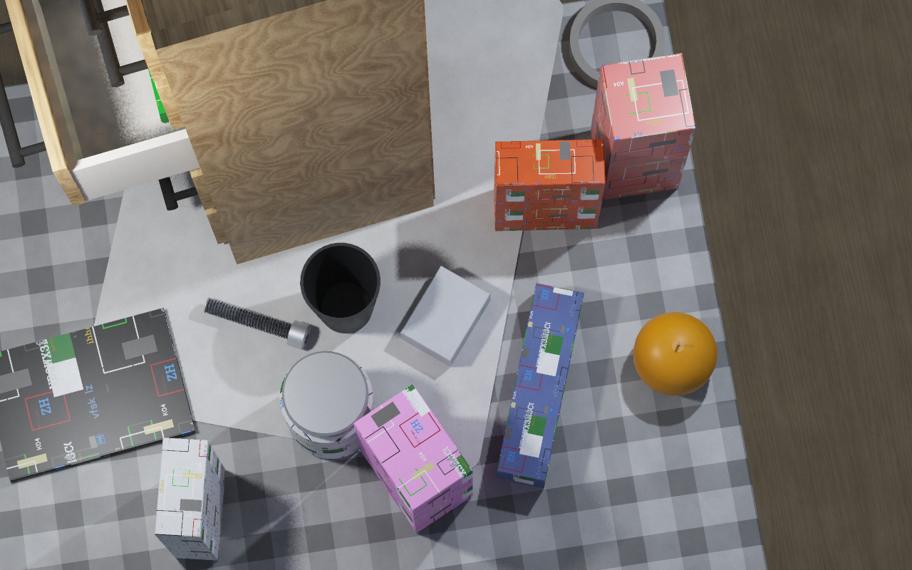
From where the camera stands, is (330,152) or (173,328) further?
(173,328)

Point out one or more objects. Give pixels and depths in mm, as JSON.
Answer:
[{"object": "cup", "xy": [340, 286], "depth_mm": 2474}, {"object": "box", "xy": [539, 385], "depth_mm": 2414}]

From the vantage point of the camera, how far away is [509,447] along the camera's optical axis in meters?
2.401

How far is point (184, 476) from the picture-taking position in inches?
89.42

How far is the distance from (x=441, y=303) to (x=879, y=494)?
3.419ft

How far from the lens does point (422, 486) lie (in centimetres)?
228.2

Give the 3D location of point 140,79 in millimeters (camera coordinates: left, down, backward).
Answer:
(274, -179, -2242)

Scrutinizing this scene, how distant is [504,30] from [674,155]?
255 millimetres

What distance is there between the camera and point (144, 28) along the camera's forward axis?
186.9cm

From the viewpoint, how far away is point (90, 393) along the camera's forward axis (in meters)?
2.445

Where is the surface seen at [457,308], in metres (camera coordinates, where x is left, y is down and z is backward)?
(-0.002, 0.022, -2.442)

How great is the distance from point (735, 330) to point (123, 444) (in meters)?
1.134

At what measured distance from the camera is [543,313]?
243.0cm

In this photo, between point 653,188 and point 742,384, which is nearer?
point 653,188

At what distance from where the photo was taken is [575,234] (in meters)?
2.490

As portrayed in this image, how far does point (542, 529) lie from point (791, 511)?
0.930 m

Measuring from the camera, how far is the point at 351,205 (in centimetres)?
240.4
